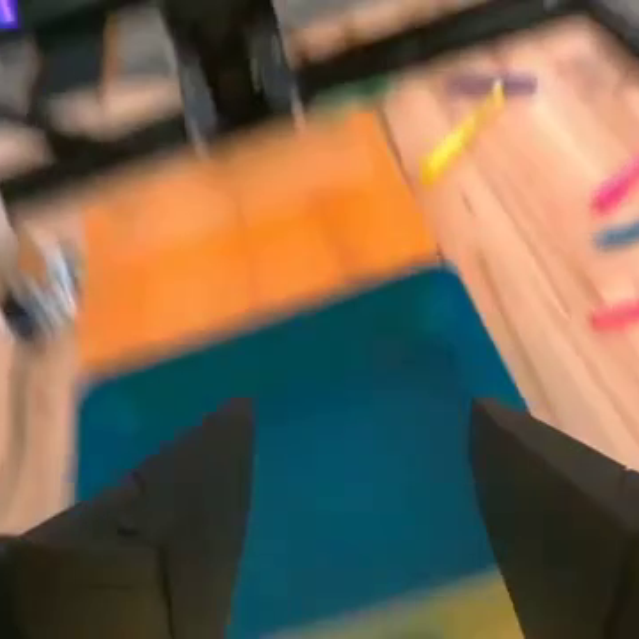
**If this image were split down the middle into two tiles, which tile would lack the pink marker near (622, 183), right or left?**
Left.

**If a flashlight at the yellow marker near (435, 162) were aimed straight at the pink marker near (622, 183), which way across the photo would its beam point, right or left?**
Right.

